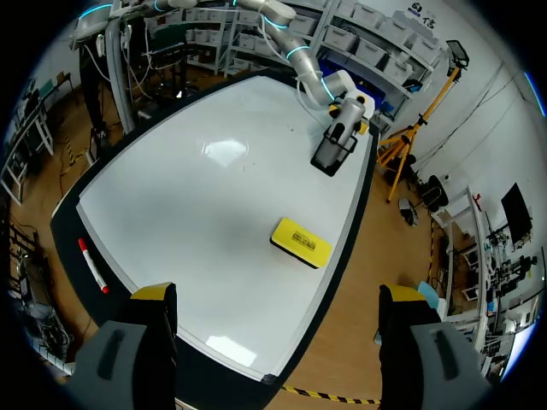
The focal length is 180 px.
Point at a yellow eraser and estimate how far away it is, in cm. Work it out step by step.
Position in the image: (304, 245)
Opposite edges: (295, 256), (309, 232)
Apparent size = √((309 - 295)² + (256 - 232)²) = 28 px
Actual size ≈ 5.1 cm
Depth = focal length · actual size / apparent size = 180 · 5.1 / 28 = 32.8 cm
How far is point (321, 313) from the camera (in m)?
0.284
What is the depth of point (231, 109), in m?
0.491
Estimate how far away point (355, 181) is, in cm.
46.8
